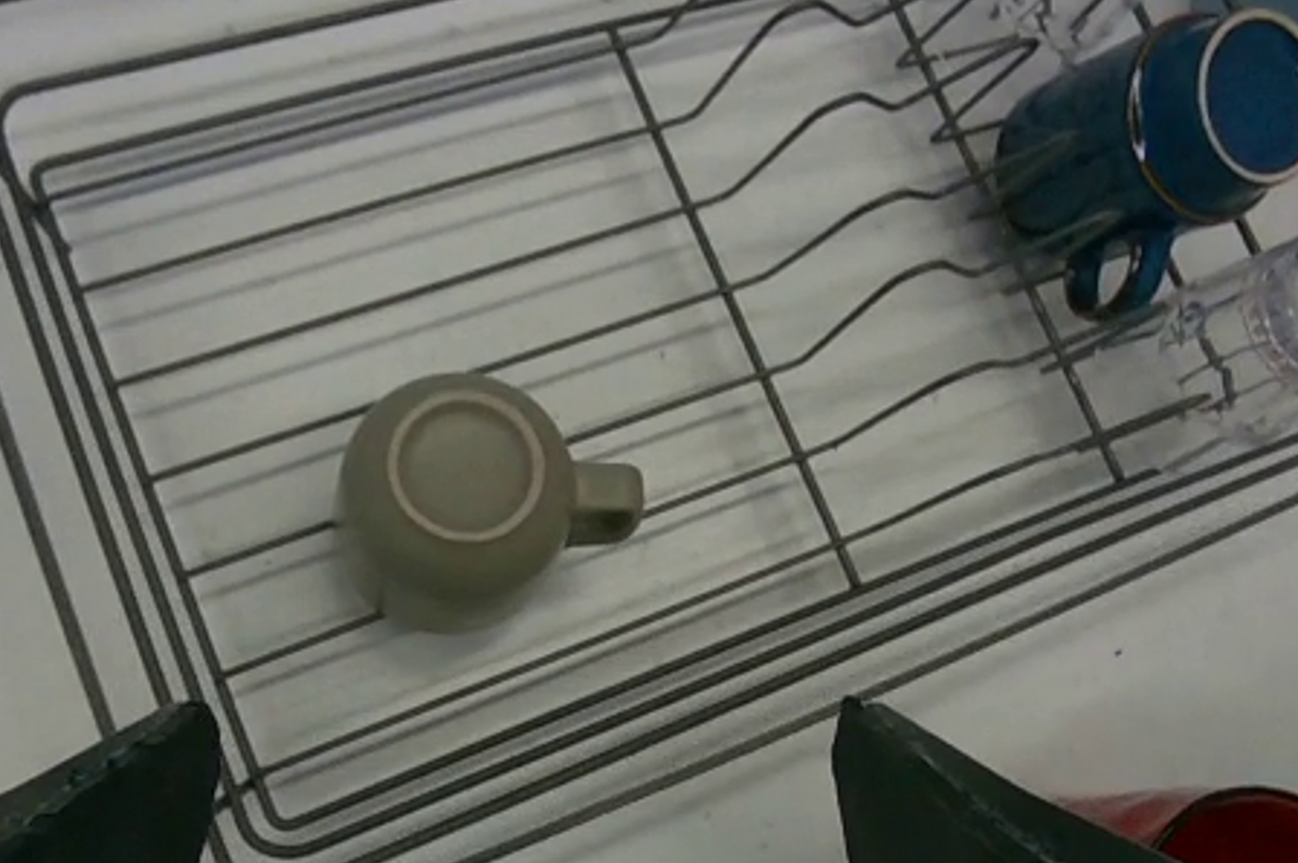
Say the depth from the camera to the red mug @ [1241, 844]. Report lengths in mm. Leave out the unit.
329
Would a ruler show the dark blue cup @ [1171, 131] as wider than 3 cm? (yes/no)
Yes
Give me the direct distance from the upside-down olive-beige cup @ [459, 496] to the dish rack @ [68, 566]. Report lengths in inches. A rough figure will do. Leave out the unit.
5
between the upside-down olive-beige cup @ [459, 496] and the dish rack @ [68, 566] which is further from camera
dish rack
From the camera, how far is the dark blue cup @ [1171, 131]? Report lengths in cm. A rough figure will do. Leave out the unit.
33
